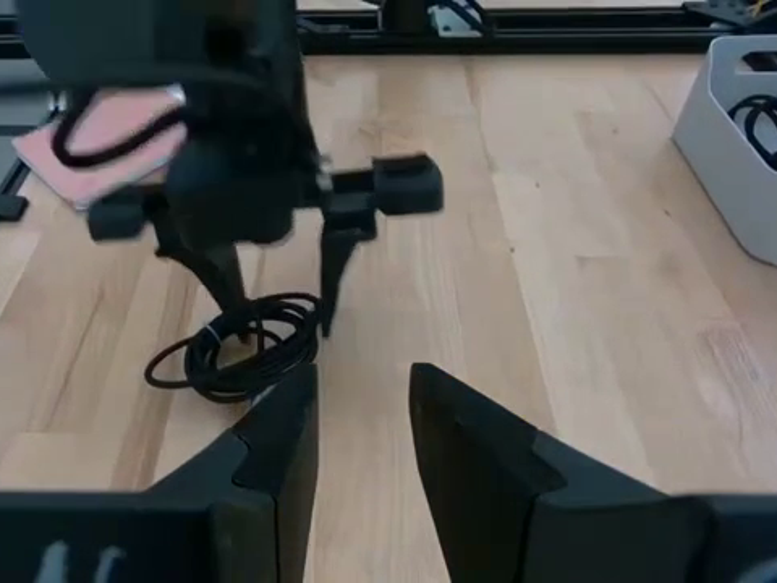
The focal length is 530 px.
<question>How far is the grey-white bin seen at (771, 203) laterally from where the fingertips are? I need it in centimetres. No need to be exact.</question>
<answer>Best guess: 30cm right.</answer>
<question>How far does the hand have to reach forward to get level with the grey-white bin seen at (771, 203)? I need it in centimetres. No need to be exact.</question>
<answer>26cm more.</answer>
